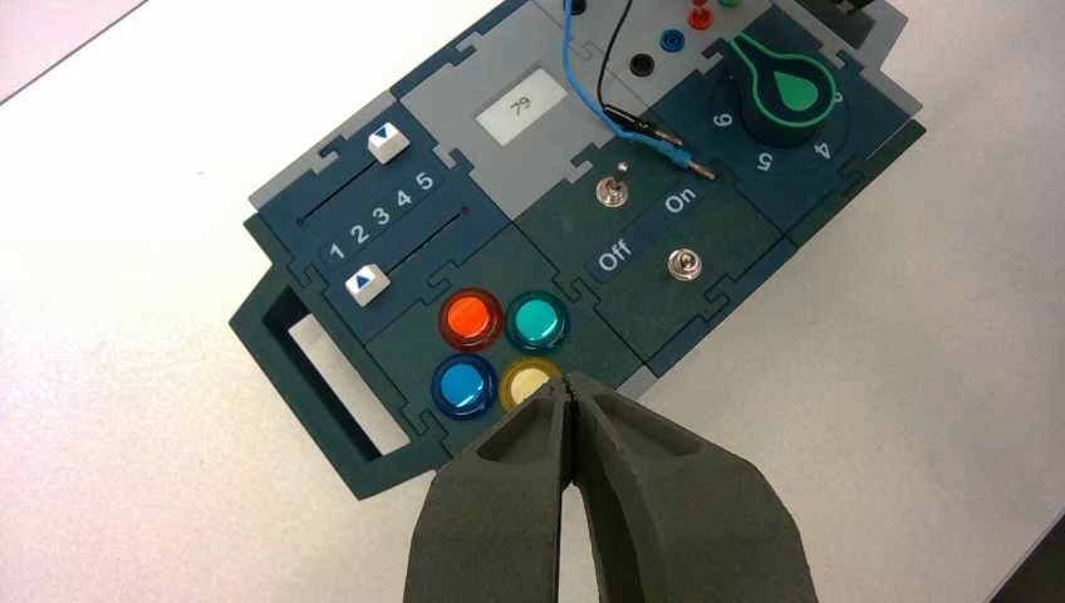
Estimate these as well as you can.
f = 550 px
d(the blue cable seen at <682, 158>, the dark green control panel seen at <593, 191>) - 4.9 centimetres
